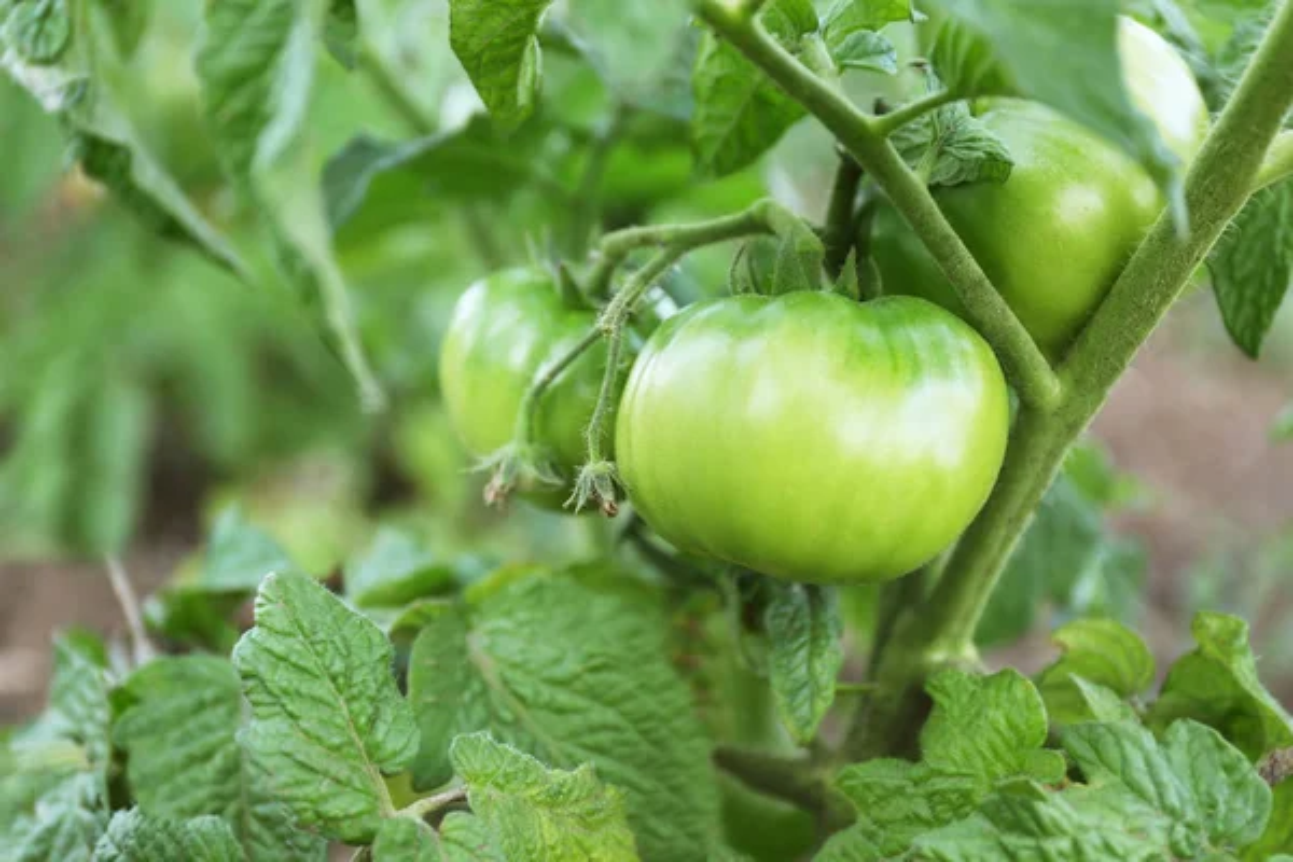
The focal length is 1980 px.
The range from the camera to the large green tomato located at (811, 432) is 37.5 cm.
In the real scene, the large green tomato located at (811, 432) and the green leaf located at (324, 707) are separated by 11.4 cm, point to point.
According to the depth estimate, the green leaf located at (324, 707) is 39.9 cm from the camera.
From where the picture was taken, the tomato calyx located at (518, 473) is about 43.2 cm away.
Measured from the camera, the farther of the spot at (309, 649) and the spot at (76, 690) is the spot at (76, 690).
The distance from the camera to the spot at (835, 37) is 41.3 cm.
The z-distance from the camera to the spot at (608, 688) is 47.3 cm.
